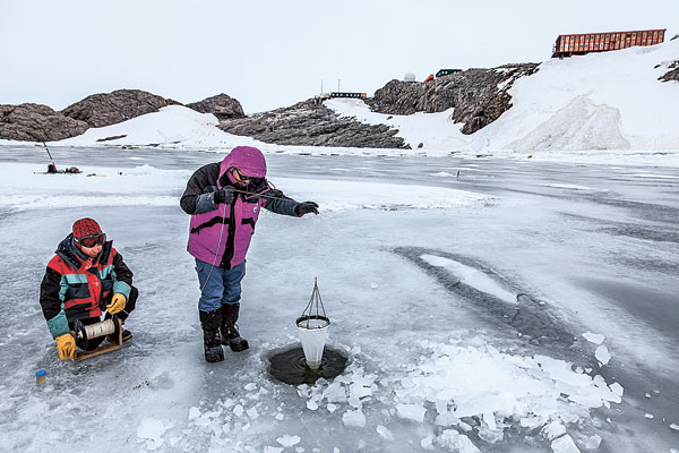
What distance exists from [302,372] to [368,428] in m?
0.68

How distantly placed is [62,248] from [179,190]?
9139 mm

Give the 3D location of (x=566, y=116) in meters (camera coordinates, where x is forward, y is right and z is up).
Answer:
(39.41, 20.72, 10.08)

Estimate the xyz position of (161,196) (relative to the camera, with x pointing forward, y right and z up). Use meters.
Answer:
(10.25, -4.23, 0.71)

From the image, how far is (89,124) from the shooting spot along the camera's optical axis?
6278 cm

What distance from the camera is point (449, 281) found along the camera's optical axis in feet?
15.1

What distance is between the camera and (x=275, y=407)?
8.11 ft

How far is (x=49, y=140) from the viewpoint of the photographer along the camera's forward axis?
5591 centimetres

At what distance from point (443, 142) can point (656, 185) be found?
106 feet

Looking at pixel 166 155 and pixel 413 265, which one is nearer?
pixel 413 265

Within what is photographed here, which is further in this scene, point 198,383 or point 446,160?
point 446,160

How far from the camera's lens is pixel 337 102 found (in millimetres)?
67500

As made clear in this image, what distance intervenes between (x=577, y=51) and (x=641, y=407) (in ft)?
196

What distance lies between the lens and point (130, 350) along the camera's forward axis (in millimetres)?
3057

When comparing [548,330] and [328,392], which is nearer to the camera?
[328,392]

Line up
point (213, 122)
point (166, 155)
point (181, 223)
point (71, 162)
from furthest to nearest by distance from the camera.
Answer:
point (213, 122) → point (166, 155) → point (71, 162) → point (181, 223)

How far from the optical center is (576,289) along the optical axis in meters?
4.42

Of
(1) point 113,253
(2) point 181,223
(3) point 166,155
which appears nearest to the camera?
(1) point 113,253

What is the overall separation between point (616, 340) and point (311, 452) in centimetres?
256

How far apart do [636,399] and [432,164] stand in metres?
24.3

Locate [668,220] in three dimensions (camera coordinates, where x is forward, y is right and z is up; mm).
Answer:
(8023, 6112, 116)

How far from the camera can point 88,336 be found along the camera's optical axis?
2877 millimetres

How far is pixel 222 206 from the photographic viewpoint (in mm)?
2773
